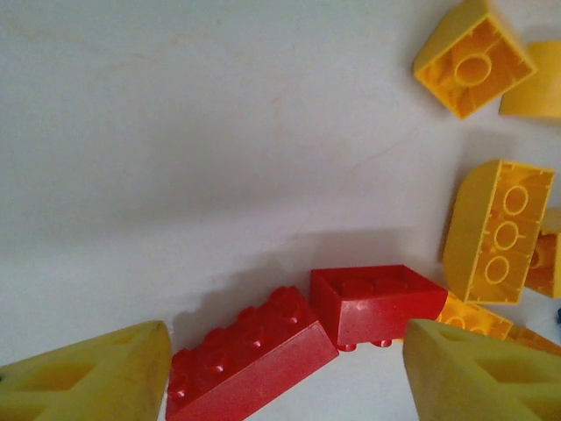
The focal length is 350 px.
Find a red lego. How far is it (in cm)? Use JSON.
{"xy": [246, 363], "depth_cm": 12.2}
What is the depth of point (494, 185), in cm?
14.3
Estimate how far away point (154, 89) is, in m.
0.125
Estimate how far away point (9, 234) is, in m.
0.122
